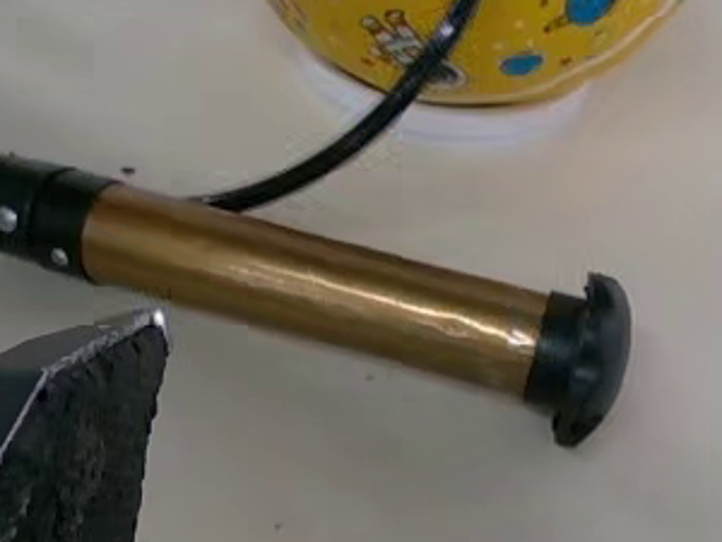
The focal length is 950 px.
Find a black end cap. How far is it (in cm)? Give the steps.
Position in the image: (586, 333)
Edges: (559, 445), (602, 276)
Span in the image = √((602 - 559)² + (445 - 276)²) = 174 px
Physical span ≈ 4.8 cm
Depth = focal length · physical span / span in the image = 950 · 4.8 / 174 = 26.2 cm
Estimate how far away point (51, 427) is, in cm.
7.4
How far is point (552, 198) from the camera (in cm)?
31.9
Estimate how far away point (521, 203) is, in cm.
31.7
